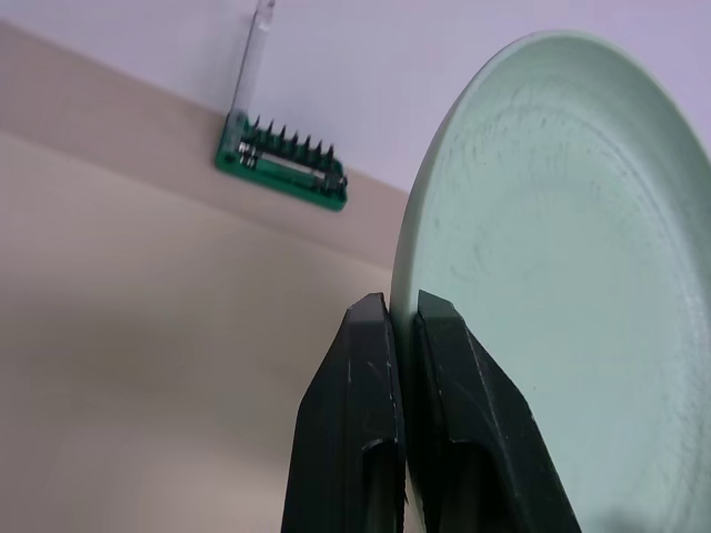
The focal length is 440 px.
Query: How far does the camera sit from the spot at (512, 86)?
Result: The spot at (512, 86) sits 13.5 centimeters from the camera.
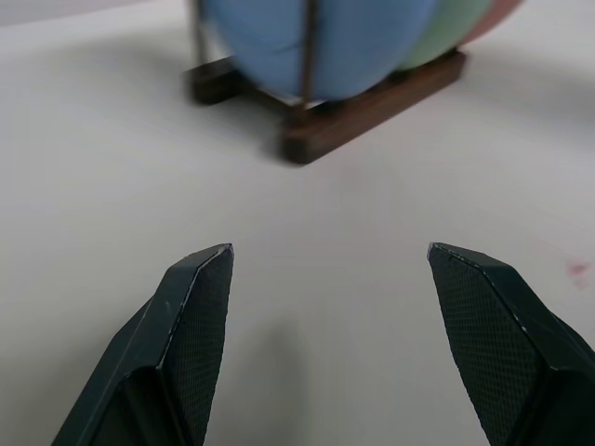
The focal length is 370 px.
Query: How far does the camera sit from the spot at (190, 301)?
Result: The spot at (190, 301) sits 7.0 centimeters from the camera.
